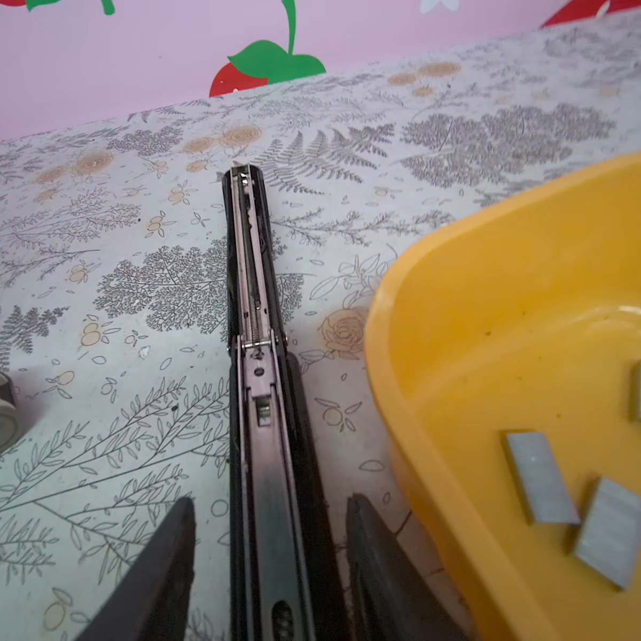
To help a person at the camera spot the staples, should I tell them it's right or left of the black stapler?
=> right
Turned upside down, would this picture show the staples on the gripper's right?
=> no
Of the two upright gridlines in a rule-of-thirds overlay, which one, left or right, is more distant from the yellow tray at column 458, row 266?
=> left
